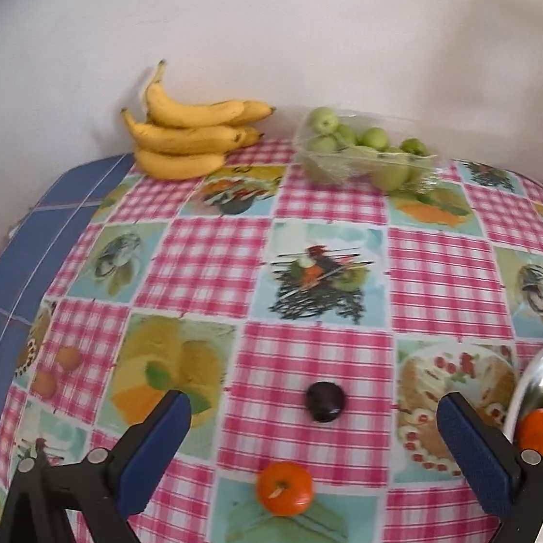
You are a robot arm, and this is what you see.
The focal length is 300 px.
Q: Is the dark plum skinnier than 2.7 inches? Answer in JSON.
A: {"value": true}
Q: Toward the dark plum in the image: is the orange at [285, 488] moved up or down? Answer in JSON.
A: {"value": "up"}
